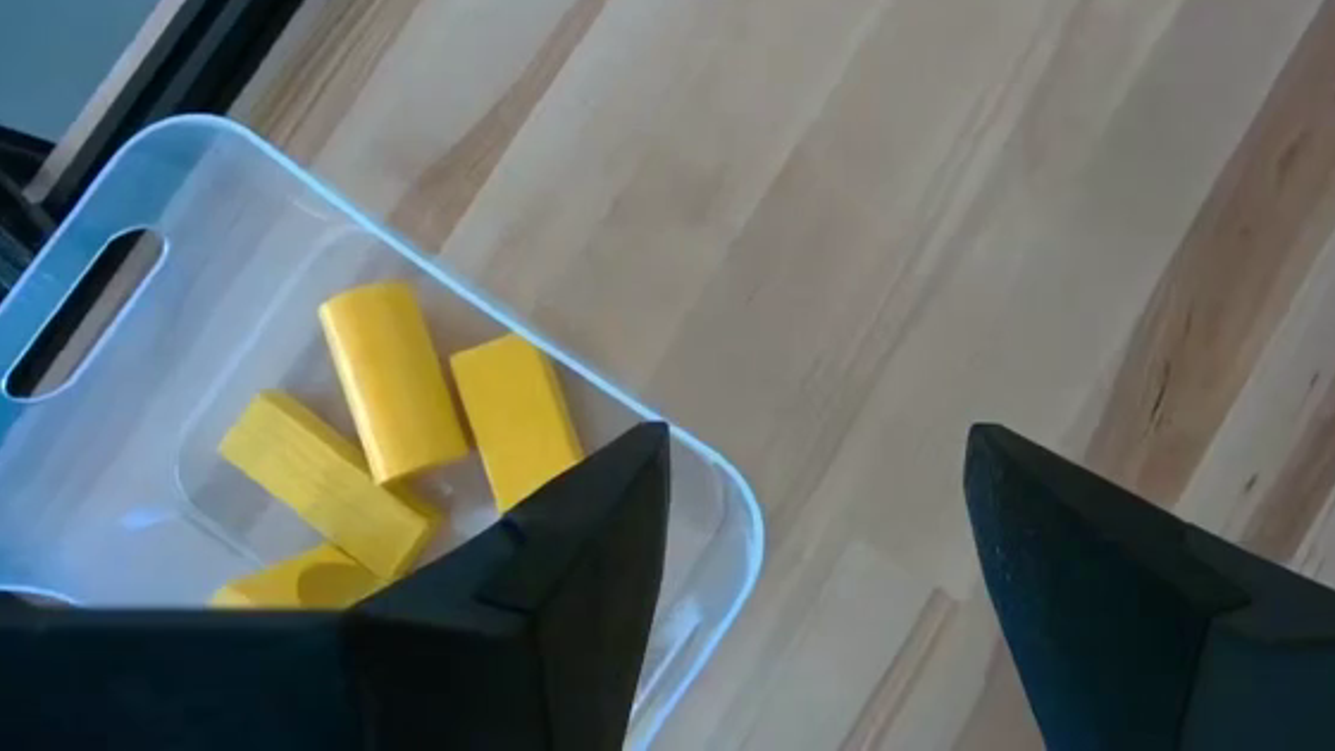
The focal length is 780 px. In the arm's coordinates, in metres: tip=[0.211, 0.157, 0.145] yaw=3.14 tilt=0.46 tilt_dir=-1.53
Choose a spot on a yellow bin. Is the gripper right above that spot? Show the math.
Yellow bin: at (396, 382)
Spot straight below the gripper: (801, 435)
Error right in the picture ~ -0.129 m
Error up in the picture ~ 0.017 m
Picture right, in the arm's axes = (cos(yaw), sin(yaw)) = (cos(3.14), sin(3.14)) = (-1.000, 0.002)
Picture up, in the arm's axes = (-sin(yaw), cos(yaw)) = (-0.002, -1.000)
Move = error right * picture right + error up * picture up = -0.129 * (-1.000, 0.002) + 0.017 * (-0.002, -1.000) = (0.129, -0.017) m
Goal = tip + move = (0.211, 0.157) + (0.129, -0.017) = (0.340, 0.140) m
Length of the move = sqrt(0.129**2 + (-0.017)**2) = 0.130 m
Lined up (within 0.02 m)? 0.130 >= 0.02, so no
